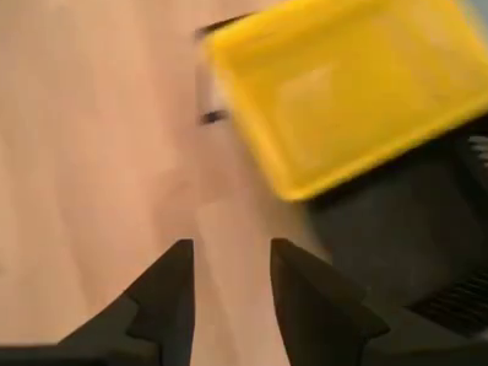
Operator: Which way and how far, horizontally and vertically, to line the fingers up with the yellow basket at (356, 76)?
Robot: right: 11 cm and up: 3 cm
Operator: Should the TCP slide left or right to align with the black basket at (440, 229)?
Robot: right
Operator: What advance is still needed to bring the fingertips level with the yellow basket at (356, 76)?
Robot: approx. 21 cm
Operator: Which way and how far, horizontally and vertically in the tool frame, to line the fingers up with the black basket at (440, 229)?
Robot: right: 17 cm and down: 7 cm
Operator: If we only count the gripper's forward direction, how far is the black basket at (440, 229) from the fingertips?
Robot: approx. 16 cm
